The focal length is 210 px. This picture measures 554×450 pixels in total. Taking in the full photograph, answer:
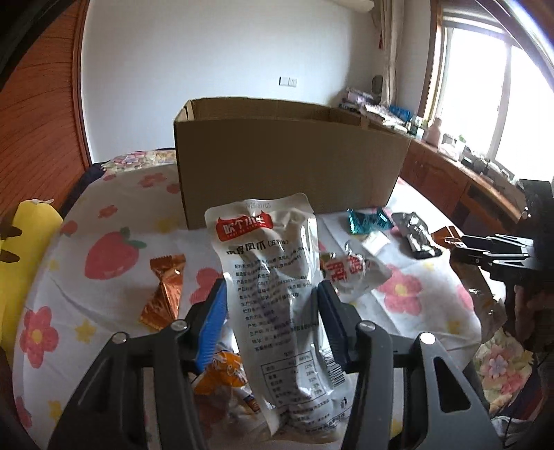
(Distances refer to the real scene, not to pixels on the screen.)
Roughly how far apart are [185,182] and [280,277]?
140 millimetres

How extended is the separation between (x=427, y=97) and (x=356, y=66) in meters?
0.84

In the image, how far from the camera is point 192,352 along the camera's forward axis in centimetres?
6.2

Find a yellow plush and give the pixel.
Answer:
[21, 260]

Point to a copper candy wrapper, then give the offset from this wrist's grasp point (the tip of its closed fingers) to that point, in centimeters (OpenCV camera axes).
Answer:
(163, 287), offset (-8.5, 0.9, 1.1)

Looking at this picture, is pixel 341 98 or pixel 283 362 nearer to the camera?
pixel 283 362

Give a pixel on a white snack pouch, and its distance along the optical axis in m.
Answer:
[274, 277], 0.111 m

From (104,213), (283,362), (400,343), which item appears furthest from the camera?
(104,213)

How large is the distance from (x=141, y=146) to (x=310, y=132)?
6.600 ft

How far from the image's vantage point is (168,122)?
1553 millimetres

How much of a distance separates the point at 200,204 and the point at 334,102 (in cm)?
223.3

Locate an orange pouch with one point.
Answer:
(222, 377)

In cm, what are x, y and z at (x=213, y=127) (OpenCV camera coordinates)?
(-5.4, -8.9, 16.5)

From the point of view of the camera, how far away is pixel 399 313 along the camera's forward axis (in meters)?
0.17

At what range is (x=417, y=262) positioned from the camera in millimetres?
226

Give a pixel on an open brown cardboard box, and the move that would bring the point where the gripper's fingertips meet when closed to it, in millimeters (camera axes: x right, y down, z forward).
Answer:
(287,166), offset (13, -101, 86)

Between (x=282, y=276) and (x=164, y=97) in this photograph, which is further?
(x=164, y=97)

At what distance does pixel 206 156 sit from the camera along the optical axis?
180 mm

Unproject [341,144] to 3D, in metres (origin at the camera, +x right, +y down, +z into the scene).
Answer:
(0.074, -0.096, 0.217)

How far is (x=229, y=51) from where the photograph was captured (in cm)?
130.3

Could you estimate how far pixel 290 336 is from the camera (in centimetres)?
9.7

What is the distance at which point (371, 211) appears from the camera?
305mm
